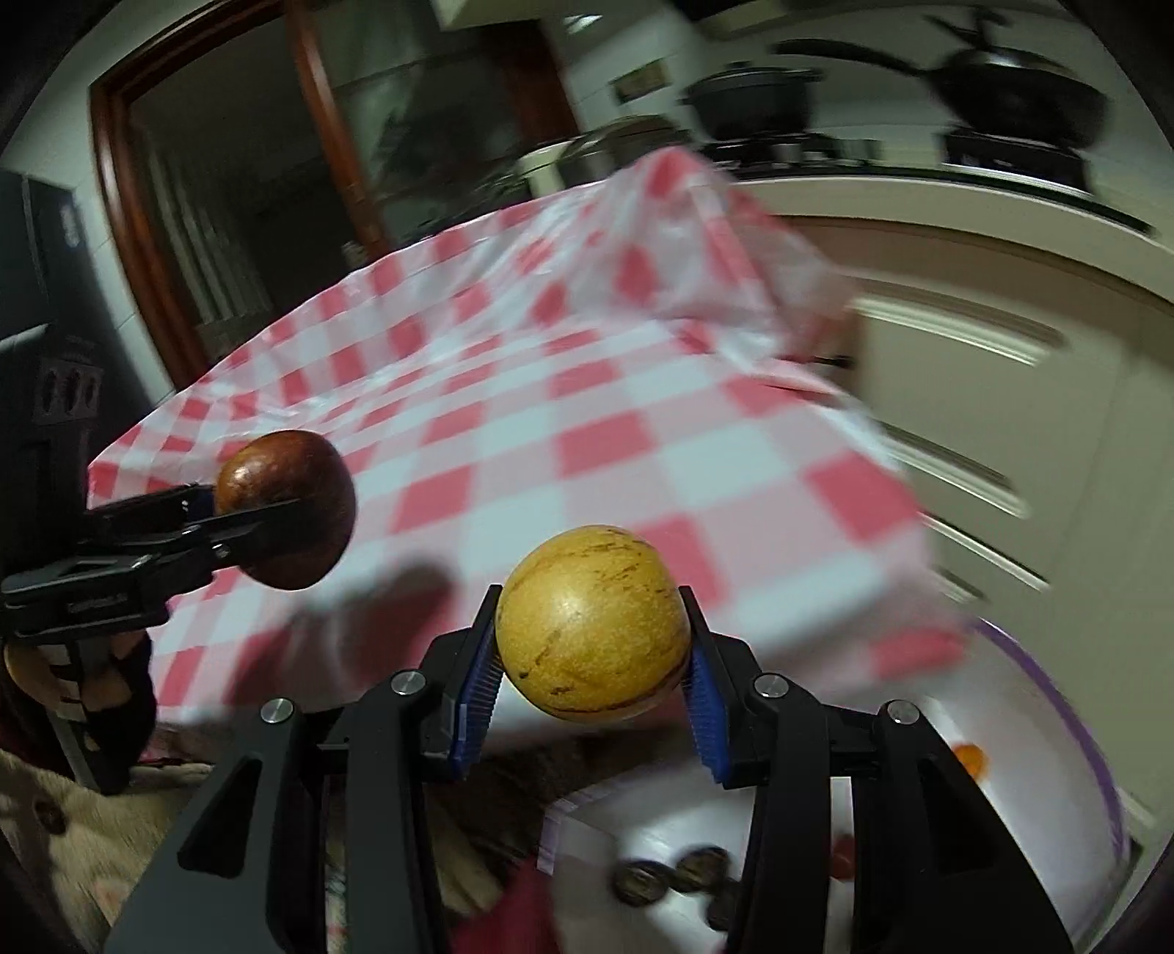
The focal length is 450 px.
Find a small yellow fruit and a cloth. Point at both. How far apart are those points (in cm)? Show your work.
Small yellow fruit: at (593, 624), depth ≈ 8.6 cm
Cloth: at (596, 352), depth ≈ 40.4 cm
Difference across the image ≈ 15.1 cm
Depth difference = 40.4 − 8.6 = 31.8 cm
Straight-line distance = √(difference across the image² + depth difference²) = √(15.1² + 31.8²) = 35.2 cm
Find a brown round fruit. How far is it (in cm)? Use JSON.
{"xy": [283, 465], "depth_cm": 13.9}
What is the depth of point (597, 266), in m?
0.447
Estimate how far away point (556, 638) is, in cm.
8.7
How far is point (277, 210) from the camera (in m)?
2.407
